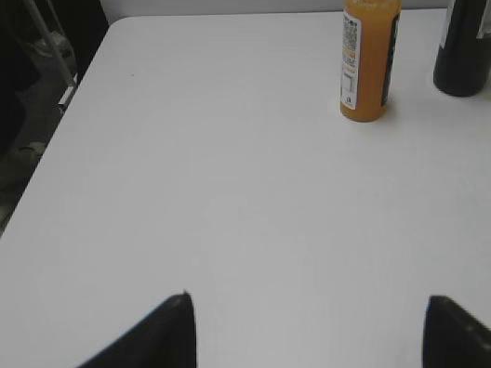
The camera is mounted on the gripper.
Input: Report the wine bottle at (476, 20)'s offset above or below the gripper's aim line in the gripper's own frame. Tell me briefly.
Output: 8.3 centimeters up relative to the gripper axis.
Input: How far to the left or right of where the gripper is pointing is the wine bottle at (476, 20)? Tell me briefly.
Output: 16.9 centimeters right, approximately.
Input: Report the distance the wine bottle at (476, 20) lies ahead of the fingertips along the gripper's heading. Tell me briefly.
Output: I'd say 38.7 centimeters.
